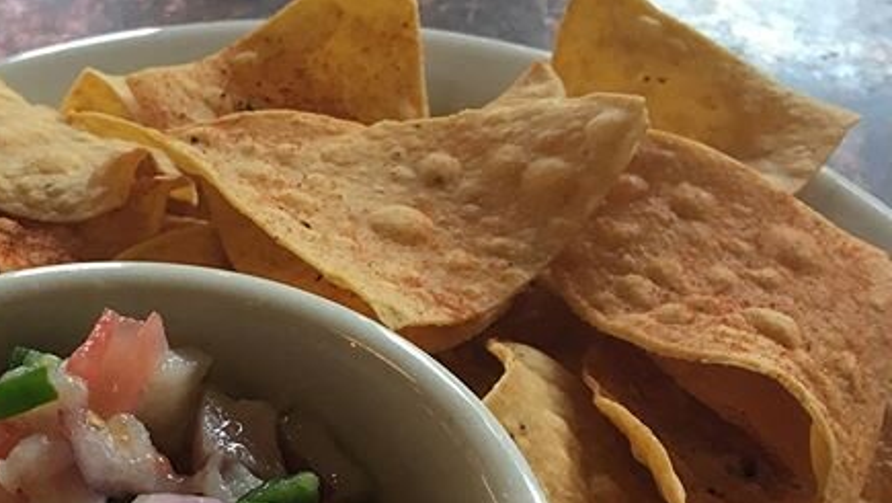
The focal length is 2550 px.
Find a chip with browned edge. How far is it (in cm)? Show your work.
Location: (419, 198)
Edge pixels: (99, 120), (607, 189)
Apparent span = sqrt((607 - 99)^2 + (189 - 120)^2) = 513 px
Actual span: about 6.6 cm
Distance from the camera = focal length * actual span / apparent span = 2550 * 6.6 / 513 = 32.8 cm
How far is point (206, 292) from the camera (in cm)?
30.6
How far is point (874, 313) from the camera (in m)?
0.33
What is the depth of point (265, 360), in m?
0.31
